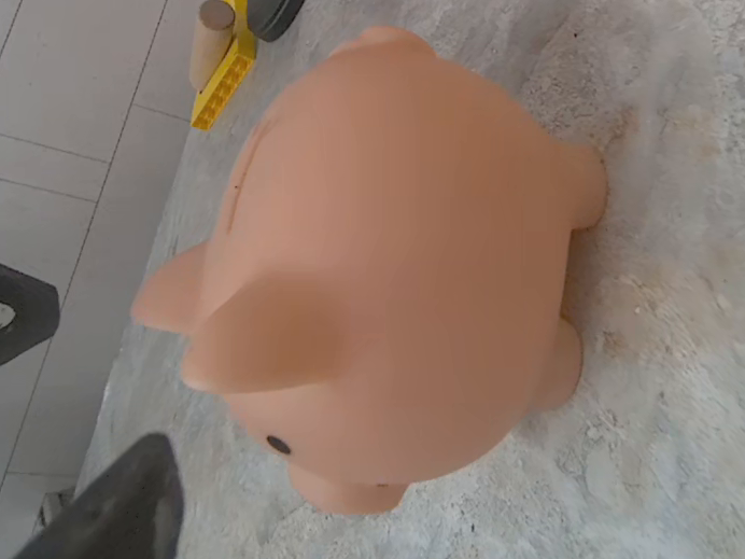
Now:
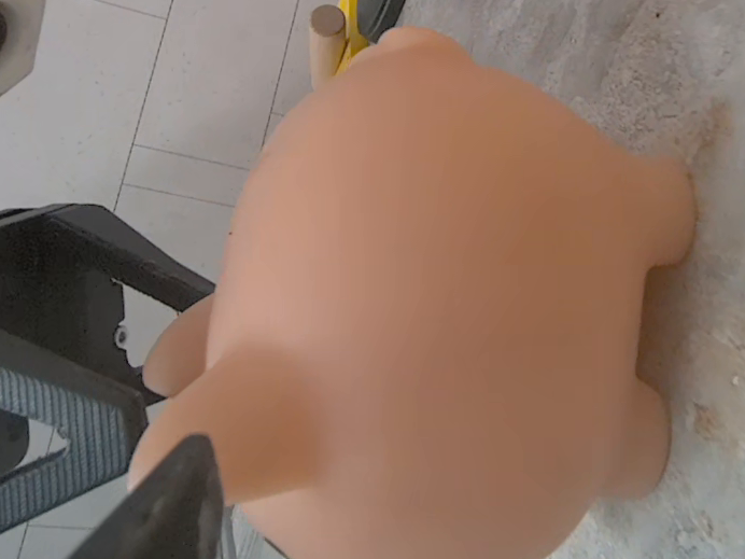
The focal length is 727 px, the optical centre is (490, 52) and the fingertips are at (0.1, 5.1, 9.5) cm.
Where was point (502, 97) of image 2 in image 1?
[469, 88]
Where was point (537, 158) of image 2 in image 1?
[509, 135]
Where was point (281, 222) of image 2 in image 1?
[292, 177]
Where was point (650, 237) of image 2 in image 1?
[577, 206]
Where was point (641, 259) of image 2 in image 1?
[569, 222]
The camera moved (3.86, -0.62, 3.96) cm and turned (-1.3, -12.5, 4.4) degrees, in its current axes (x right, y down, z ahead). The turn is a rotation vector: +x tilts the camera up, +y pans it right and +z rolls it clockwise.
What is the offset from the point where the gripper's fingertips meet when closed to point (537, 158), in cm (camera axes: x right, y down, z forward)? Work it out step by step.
Match in image 1: (509, 135)
Lens distortion: small
Corrected for the turn = (509, 135) rotated by (1.3, 12.5, -4.4) degrees = (677, 113)
Parallax in x = 677 − 537 = 140 px
Pixels from centre = 677 − 490 = 187 px
Depth = (focal length × move right − pixels from centre × move ahead) / parallax = (727 × 3.86 − 187 × 3.96) / 140 = (2806.22 − 740.52) / 140 = 2065.7 / 140 = 14.8 cm
Right of the camera ≈ 1.0 cm
Down from the camera ≈ 2.0 cm
Offset = (right, down, depth) − fingertips = (1.0, 2.0, 14.8) − (0.1, 5.1, 9.5) = (0.9, -3.1, 5.3) cm
Between the fingers? no
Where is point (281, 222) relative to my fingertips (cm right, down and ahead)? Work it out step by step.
Match in image 1: (292, 177)
Lens distortion: small
Corrected for the turn = (292, 177) rotated by (1.3, 12.5, -4.4) degrees = (465, 165)
Parallax in x = 465 − 281 = 184 px
Pixels from centre = 465 − 490 = -25 px
Depth = (focal length × move right − pixels from centre × move ahead) / parallax = (727 × 3.86 − (-25) × 3.96) / 184 = (2806.22 − (-99)) / 184 = 2905.22 / 184 = 15.8 cm
Right of the camera ≈ -4.5 cm
Down from the camera ≈ 3.4 cm
Offset = (right, down, depth) − fingertips = (-4.5, 3.4, 15.8) − (0.1, 5.1, 9.5) = (-4.6, -1.7, 6.3) cm
Between the fingers? no
